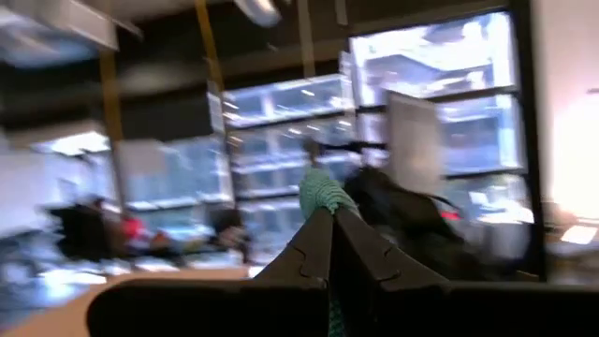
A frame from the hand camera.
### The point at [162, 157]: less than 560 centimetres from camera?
yes

